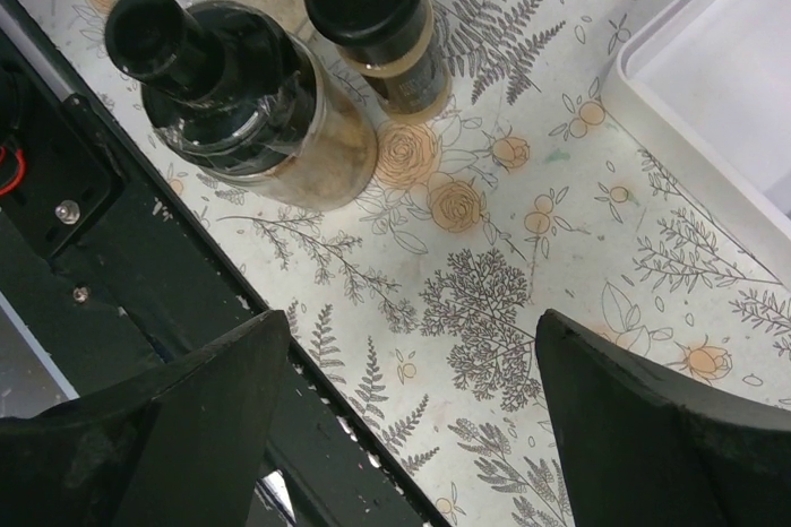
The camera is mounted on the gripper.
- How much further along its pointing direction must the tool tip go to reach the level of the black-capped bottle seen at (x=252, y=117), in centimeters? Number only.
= 5.7
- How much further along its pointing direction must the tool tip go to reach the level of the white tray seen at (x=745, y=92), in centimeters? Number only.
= 12.7
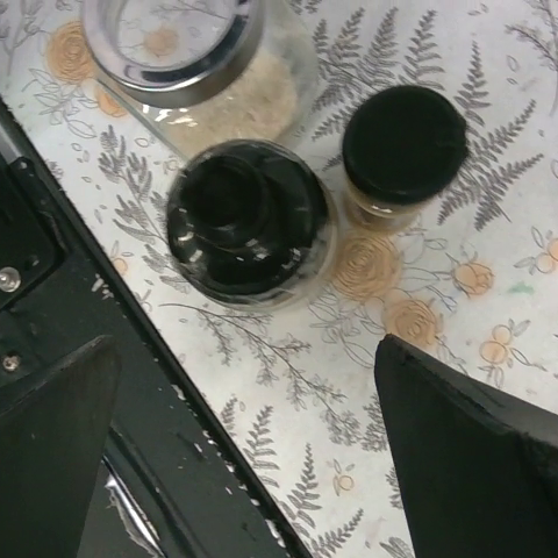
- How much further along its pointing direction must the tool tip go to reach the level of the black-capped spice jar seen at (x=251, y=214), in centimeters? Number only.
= 2.0
